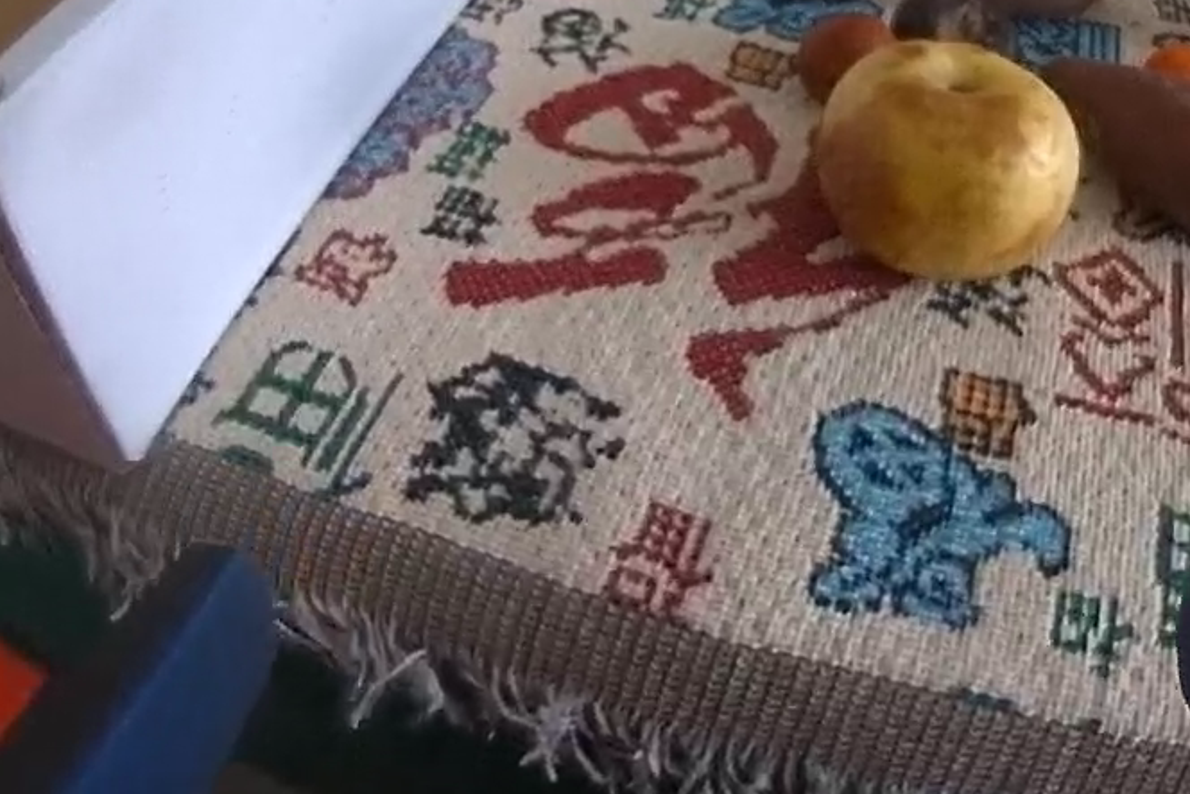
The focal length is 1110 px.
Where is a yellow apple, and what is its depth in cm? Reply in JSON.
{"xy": [945, 151], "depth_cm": 25.7}
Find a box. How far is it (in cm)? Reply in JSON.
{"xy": [68, 103], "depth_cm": 18.6}
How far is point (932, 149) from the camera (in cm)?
25.8
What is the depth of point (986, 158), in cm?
25.5
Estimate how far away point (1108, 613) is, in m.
0.22
